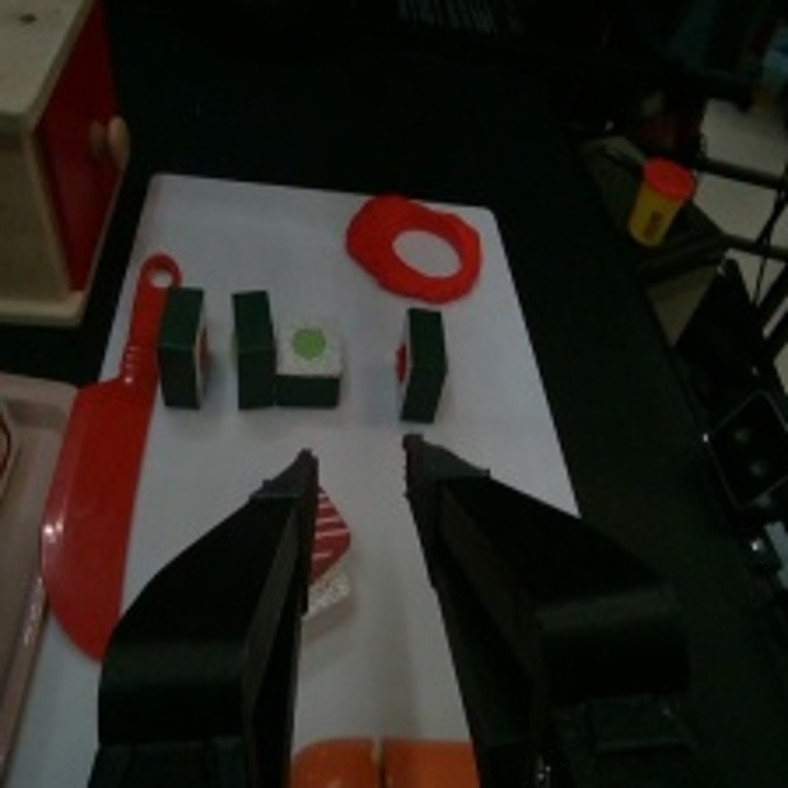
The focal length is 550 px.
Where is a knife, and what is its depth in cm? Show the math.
Location: (85, 523)
Opposite edges: (65, 443), (140, 457)
Span in the image = sqrt((140 - 65)**2 + (457 - 443)**2) = 76 px
Physical span ~ 3.9 cm
Depth = focal length * physical span / span in the image = 550 * 3.9 / 76 = 28.2 cm
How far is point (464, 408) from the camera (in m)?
0.357
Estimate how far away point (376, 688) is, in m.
0.262
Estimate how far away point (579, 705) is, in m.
0.071
